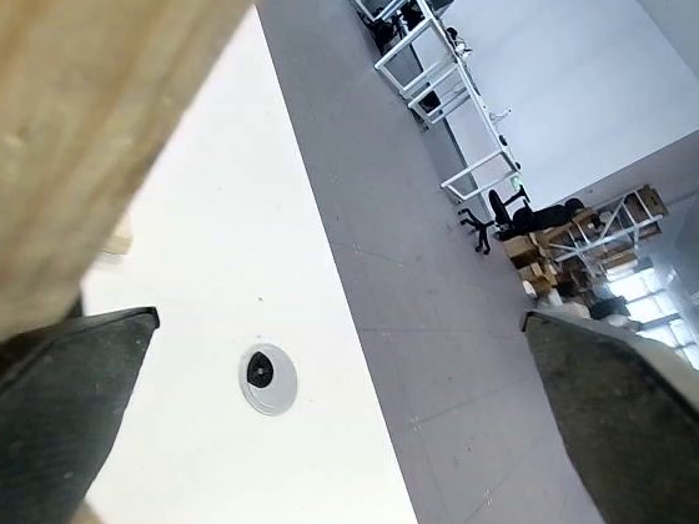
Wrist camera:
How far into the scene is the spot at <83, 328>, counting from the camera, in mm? 64 millimeters.
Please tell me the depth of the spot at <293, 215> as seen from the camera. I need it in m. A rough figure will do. Estimated at 0.37 meters.
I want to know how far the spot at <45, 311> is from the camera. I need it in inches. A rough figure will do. Around 3 inches.
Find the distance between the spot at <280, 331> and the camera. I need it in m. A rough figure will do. Approximately 0.28 meters.
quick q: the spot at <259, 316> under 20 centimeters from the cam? nope
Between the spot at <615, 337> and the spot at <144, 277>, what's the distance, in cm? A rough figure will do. Close to 23 centimeters.
